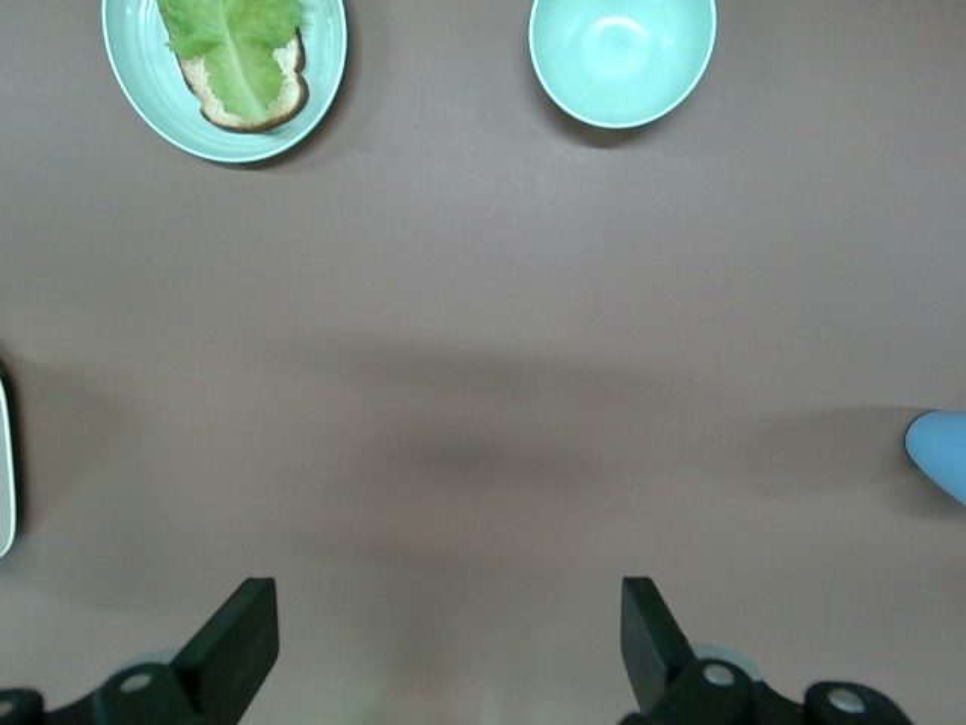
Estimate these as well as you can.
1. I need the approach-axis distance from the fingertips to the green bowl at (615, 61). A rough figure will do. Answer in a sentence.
Depth-wise, along the approach, the green bowl at (615, 61) lies in front of the fingers by 0.33 m.
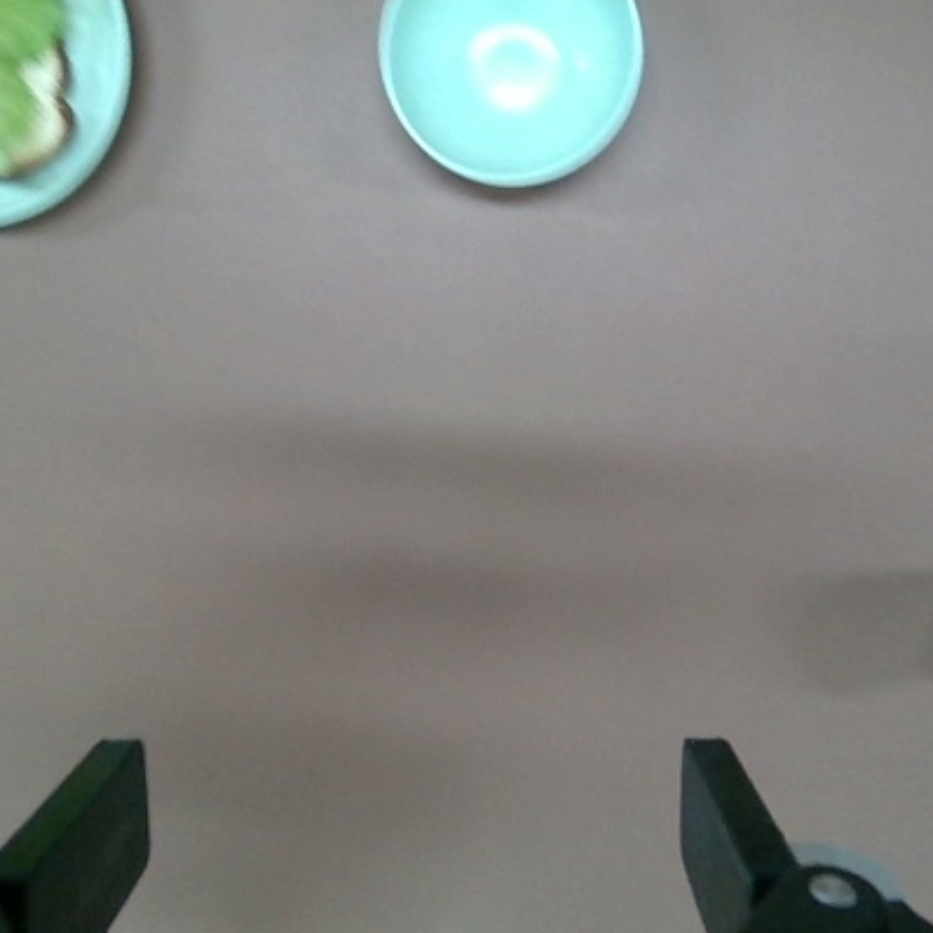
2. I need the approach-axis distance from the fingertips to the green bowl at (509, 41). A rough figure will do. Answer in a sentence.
Depth-wise, along the approach, the green bowl at (509, 41) lies in front of the fingers by 0.37 m.
